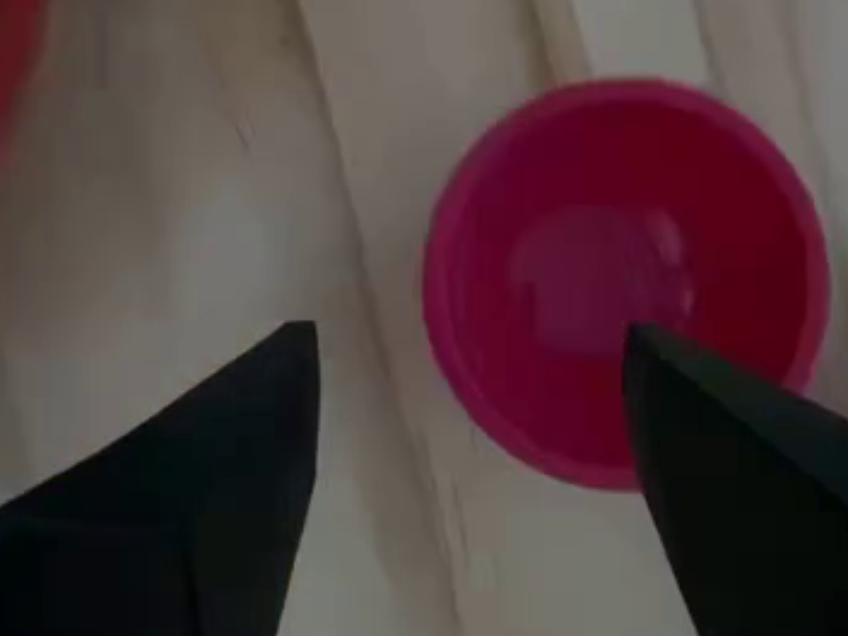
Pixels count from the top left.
Would the hand remain short of the magenta-pink bowl at <627, 273> following a 6 centimeters forward move along its axis? -> Yes.
For the next grasp on the magenta-pink bowl at <627, 273>, shift left or shift right? -> My answer: right.
